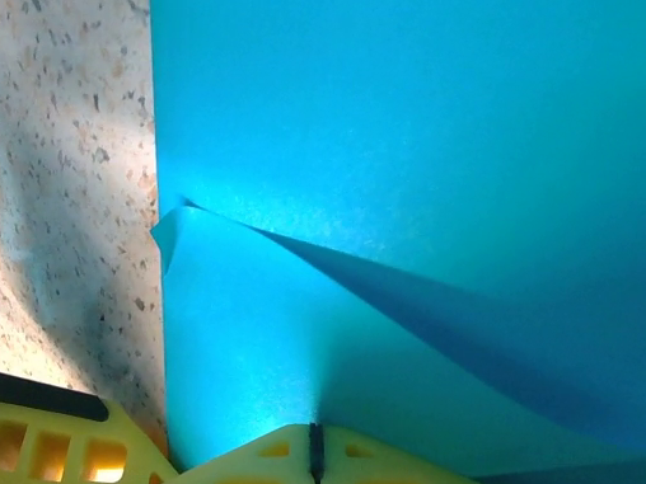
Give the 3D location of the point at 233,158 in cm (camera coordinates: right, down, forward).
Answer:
(-1.6, -1.5, 8.8)

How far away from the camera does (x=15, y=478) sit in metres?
0.102

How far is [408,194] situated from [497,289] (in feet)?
0.056

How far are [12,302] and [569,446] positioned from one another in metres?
0.190

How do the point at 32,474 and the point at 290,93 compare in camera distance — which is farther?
the point at 32,474

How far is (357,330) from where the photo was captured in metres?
0.080

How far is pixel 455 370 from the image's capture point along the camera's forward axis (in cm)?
7.1

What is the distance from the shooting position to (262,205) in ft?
0.284

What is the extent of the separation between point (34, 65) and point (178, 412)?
3.70 inches

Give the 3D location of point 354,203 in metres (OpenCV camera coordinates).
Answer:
(0.005, -0.006, 0.075)

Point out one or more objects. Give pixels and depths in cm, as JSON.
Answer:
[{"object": "paper", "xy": [413, 109], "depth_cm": 6.5}]

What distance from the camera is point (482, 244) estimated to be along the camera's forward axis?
0.064 metres

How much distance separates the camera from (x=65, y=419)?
0.373 ft

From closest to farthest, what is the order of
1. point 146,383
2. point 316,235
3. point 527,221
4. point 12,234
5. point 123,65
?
1. point 527,221
2. point 316,235
3. point 123,65
4. point 146,383
5. point 12,234

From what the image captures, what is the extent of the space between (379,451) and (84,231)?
0.097m

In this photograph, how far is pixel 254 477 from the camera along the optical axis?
0.069 m

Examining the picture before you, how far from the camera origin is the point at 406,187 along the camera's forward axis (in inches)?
2.70

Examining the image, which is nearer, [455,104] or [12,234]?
[455,104]
